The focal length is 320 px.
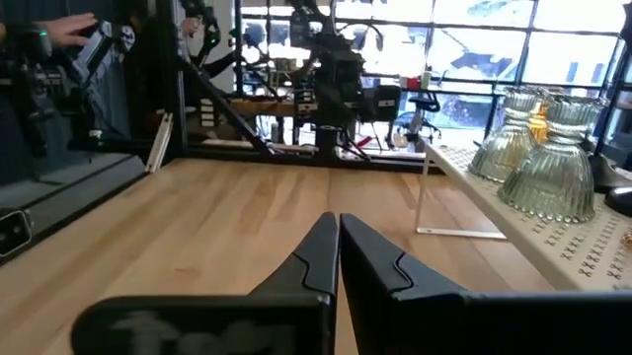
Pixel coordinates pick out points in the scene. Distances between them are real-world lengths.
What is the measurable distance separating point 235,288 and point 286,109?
1513 mm

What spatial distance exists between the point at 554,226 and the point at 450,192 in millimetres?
436

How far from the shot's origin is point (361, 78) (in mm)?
560

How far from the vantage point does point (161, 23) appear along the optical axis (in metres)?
0.688

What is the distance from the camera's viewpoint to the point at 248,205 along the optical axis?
1.817ft

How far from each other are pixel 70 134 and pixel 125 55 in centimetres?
27.6

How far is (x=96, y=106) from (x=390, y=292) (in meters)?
0.953

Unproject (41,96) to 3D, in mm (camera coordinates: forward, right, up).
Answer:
(653, -562, 164)

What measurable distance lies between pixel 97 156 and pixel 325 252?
3.050 ft

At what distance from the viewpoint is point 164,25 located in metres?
0.690

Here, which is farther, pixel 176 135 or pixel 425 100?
pixel 425 100

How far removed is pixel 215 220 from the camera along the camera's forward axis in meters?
0.499

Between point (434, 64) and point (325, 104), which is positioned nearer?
point (325, 104)

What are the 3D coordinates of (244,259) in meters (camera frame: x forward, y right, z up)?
(0.409, -0.089, -0.107)

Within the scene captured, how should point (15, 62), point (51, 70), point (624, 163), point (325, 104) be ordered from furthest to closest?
point (624, 163) → point (51, 70) → point (15, 62) → point (325, 104)

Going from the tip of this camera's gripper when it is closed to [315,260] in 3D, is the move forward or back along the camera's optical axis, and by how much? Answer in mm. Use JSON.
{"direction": "back", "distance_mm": 38}

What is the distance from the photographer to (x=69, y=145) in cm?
78.9

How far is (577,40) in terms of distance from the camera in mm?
3903

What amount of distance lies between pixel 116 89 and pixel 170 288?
2.415 ft

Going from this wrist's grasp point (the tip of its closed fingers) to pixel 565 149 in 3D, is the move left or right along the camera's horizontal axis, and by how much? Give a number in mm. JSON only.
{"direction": "right", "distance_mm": 186}

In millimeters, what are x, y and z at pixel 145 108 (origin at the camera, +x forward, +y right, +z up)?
(852, -451, 179)

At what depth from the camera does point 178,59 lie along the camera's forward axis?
716 millimetres

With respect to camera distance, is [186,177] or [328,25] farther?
[186,177]

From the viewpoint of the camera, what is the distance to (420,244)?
467mm

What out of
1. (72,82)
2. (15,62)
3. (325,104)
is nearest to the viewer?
(325,104)

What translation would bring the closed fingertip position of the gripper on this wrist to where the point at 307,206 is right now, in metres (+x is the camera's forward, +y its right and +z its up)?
(0.456, -0.023, -0.035)

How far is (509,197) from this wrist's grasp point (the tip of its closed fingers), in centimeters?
22.6
